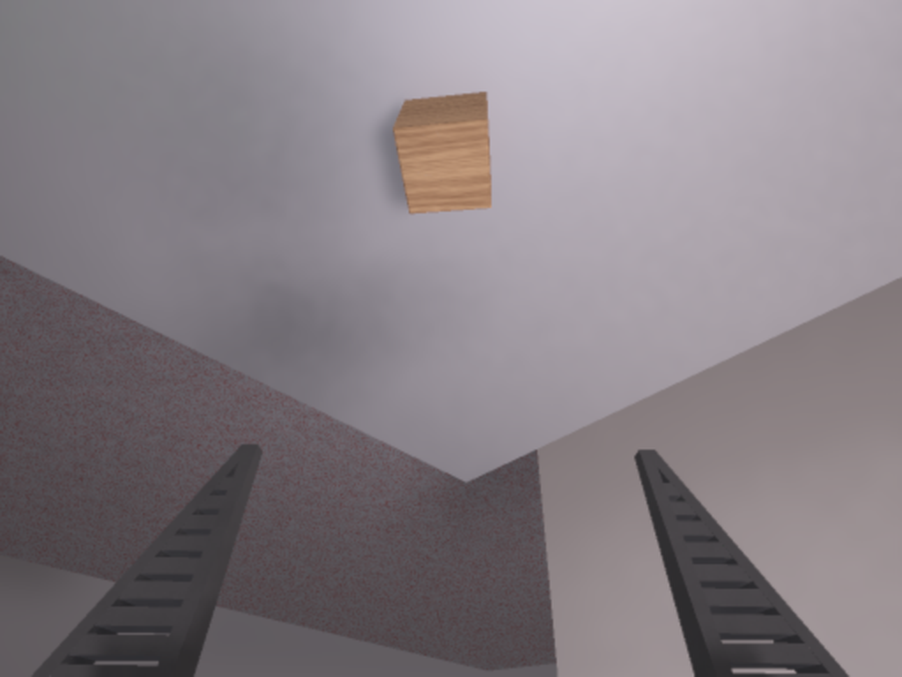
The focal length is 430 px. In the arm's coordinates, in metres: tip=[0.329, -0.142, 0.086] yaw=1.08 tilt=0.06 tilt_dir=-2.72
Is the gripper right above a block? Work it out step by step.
Block: pixel (444, 152)
Spot straight below the gripper: (468, 178)
Offset right in the image ~ -0.013 m
Offset up in the image ~ 0.014 m
Image right, in the arm's axes = (cos(yaw), sin(yaw)) = (cos(1.08), sin(1.08)) = (0.471, 0.882)
Image up, in the arm's axes = (-sin(yaw), cos(yaw)) = (-0.882, 0.471)
Move = offset right * image right + offset up * image up = -0.013 * (0.471, 0.882) + 0.014 * (-0.882, 0.471) = (-0.018, -0.005) m
Target = tip + move = (0.329, -0.142) + (-0.018, -0.005) = (0.311, -0.147) m
Length of the move = sqrt((-0.018)**2 + (-0.005)**2) = 0.019 m
Lined up (within 0.02 m)? 0.019 < 0.02, so yes
